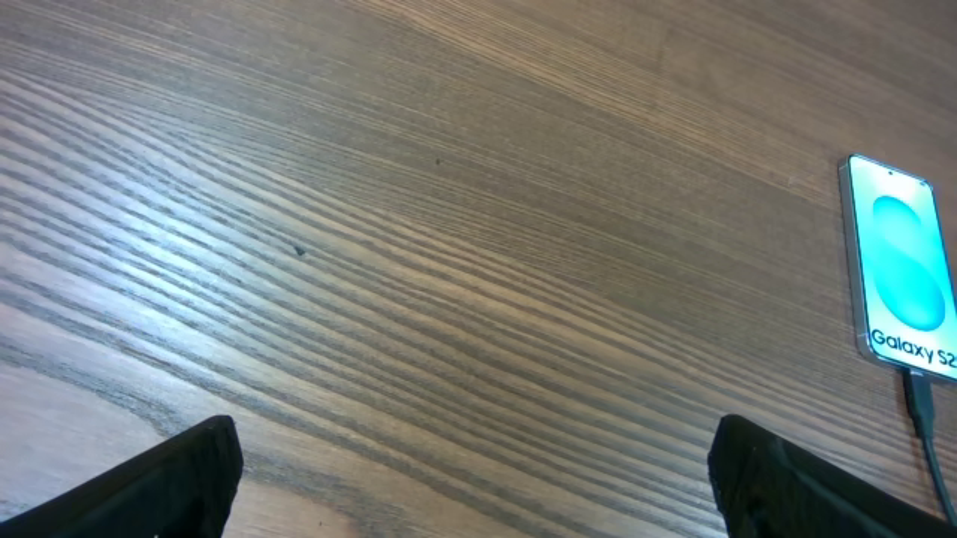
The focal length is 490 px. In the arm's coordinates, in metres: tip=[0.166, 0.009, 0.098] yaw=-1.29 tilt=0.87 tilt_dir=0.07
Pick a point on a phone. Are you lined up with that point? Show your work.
Phone: at (902, 290)
Going straight down, the gripper lands at: (408, 453)
Offset right in the picture ≈ 0.293 m
Offset up in the picture ≈ 0.096 m
Picture right, in the arm's axes = (cos(yaw), sin(yaw)) = (cos(-1.29), sin(-1.29)) = (0.277, -0.961)
Picture up, in the arm's axes = (-sin(yaw), cos(yaw)) = (0.961, 0.277)
Move = offset right × picture right + offset up × picture up = 0.293 × (0.277, -0.961) + 0.096 × (0.961, 0.277) = (0.173, -0.255) m
Target = tip + move = (0.166, 0.009) + (0.173, -0.255) = (0.339, -0.246) m
Distance to move = √(0.173² + (-0.255)²) = 0.308 m
Lined up (within 0.02 m)? 0.308 ≥ 0.02, so no
